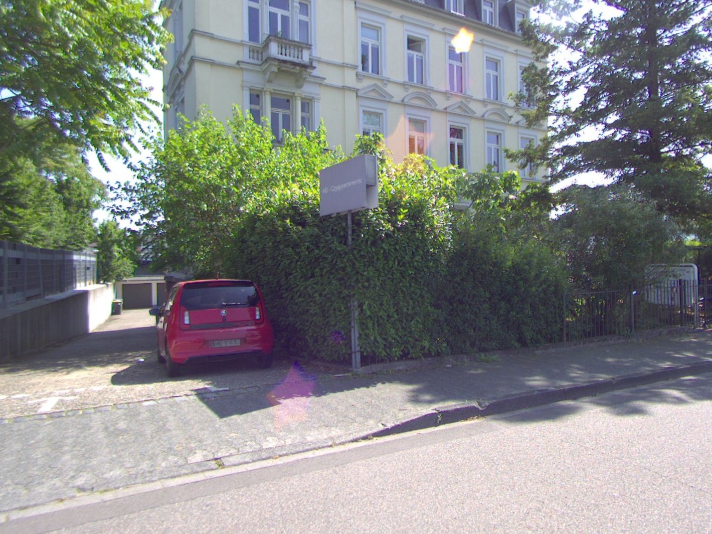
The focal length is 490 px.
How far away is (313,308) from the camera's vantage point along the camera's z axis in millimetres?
7699

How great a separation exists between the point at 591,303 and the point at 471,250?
16.5 feet

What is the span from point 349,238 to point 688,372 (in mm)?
5457

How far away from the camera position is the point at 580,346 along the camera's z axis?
898 cm

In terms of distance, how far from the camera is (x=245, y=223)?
10453 mm

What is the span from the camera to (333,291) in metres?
7.19

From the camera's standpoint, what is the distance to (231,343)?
7.53 metres

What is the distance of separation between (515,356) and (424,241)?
247 centimetres

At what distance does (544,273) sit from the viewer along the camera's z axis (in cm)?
906

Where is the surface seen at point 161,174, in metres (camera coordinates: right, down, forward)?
(-5.25, -2.41, 13.40)

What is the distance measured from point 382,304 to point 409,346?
835 mm

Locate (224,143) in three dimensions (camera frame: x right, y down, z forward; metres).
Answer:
(-3.87, -3.50, 14.57)

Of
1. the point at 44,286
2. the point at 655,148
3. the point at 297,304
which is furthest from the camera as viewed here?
the point at 44,286

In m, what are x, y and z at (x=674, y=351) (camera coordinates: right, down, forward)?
(5.72, 1.45, 8.66)

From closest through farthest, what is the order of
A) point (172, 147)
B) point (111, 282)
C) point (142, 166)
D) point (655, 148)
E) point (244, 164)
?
1. point (142, 166)
2. point (244, 164)
3. point (172, 147)
4. point (655, 148)
5. point (111, 282)

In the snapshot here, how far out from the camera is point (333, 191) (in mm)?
7265

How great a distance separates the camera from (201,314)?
24.4 ft

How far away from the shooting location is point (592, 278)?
10.1 meters

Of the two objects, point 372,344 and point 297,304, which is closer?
point 372,344

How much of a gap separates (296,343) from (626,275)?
7.45m

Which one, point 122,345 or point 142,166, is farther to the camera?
point 122,345

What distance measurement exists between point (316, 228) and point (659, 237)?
763 centimetres

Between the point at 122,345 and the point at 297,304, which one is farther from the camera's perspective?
the point at 122,345
